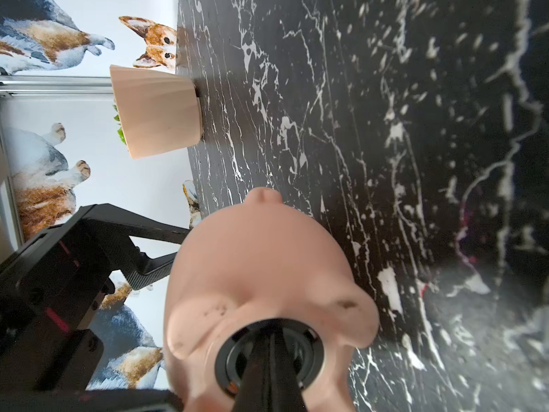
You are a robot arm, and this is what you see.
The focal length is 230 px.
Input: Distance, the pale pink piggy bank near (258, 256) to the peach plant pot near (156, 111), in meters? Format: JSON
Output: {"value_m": 0.354}
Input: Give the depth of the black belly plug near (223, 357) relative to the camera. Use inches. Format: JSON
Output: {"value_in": 3.2}
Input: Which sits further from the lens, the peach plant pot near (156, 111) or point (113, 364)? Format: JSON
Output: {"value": "point (113, 364)"}
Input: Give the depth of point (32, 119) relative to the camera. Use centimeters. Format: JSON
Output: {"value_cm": 55.3}
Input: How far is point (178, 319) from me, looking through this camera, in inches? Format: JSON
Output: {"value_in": 3.1}
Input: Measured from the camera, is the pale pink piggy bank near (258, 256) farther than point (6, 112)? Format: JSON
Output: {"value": false}
